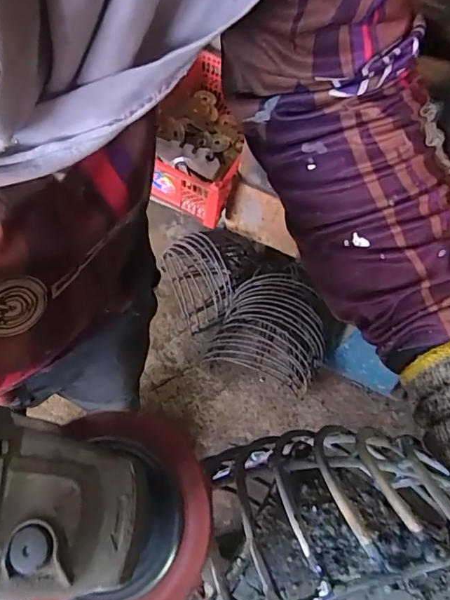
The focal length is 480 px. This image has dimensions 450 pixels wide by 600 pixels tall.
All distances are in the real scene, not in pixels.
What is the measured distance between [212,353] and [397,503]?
1032 millimetres

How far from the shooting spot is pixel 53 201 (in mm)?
220

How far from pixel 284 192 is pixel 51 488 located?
23.4cm

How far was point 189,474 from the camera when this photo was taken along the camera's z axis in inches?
8.83

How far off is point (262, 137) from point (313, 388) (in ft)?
3.198

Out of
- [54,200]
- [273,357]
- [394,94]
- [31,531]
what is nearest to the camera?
[31,531]

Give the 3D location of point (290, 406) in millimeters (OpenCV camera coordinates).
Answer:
(159, 264, 1210)

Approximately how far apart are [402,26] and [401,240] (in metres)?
0.107

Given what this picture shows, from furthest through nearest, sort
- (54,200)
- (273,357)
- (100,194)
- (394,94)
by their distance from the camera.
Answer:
1. (273,357)
2. (394,94)
3. (100,194)
4. (54,200)

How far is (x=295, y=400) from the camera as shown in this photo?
1.218m

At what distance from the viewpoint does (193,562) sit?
20.9cm

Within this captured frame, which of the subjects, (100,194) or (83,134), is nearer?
(83,134)

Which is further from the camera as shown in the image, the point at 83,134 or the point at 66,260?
the point at 66,260

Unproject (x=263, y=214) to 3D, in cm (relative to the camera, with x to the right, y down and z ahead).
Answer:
(9.4, -21.6, 121.8)

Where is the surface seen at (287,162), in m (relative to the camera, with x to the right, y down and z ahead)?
(0.039, -0.087, 0.309)

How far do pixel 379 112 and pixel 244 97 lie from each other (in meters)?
0.083

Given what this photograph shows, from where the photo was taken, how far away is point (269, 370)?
3.790 ft

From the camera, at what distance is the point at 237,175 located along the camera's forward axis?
1177mm

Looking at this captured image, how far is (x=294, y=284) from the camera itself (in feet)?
3.891

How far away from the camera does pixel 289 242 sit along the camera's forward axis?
1.248m

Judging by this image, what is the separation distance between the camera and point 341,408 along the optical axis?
1252mm

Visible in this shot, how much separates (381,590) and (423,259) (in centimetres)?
17.0

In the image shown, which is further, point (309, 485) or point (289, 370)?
point (289, 370)
